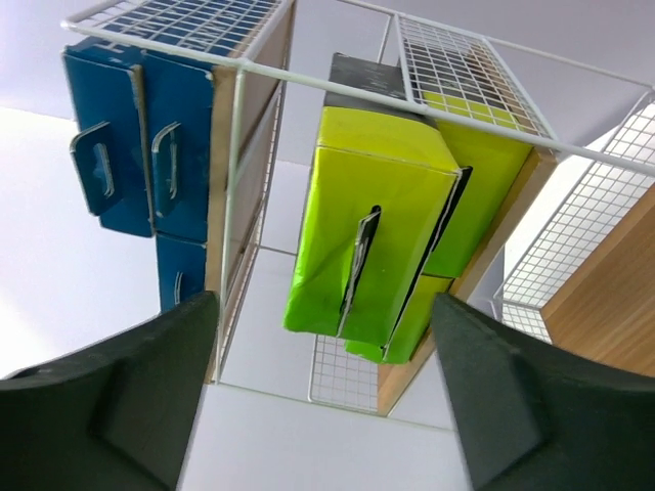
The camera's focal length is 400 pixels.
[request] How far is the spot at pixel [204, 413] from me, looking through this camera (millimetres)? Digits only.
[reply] 582
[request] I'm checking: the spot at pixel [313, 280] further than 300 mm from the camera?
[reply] No
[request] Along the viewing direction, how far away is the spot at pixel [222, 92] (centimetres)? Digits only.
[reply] 18.9
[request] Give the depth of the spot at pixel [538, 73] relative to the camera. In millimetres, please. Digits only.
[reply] 480
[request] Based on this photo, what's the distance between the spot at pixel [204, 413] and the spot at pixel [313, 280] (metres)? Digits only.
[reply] 0.484
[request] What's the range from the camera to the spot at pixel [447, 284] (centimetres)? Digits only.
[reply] 26.8
